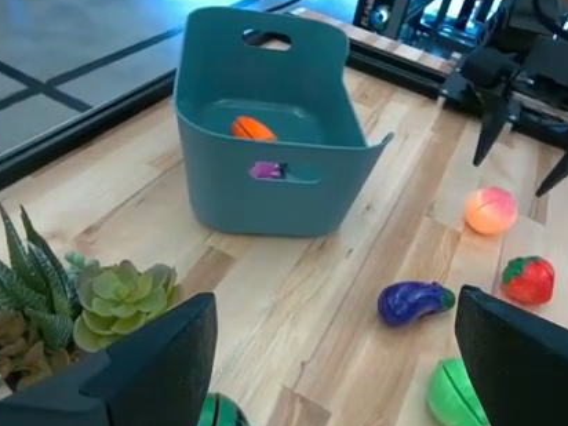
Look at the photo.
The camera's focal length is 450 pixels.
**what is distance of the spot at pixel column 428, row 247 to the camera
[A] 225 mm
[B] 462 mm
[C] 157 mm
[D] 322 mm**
B

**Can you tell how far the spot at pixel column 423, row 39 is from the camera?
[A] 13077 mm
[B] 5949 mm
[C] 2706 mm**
C

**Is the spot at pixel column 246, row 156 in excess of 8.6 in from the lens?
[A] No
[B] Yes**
B

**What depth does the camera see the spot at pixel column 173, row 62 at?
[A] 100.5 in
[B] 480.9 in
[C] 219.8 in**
A

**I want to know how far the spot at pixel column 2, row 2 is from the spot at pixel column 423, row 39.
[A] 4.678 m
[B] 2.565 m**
B

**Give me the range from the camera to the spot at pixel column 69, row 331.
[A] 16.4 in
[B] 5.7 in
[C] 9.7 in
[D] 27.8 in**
C

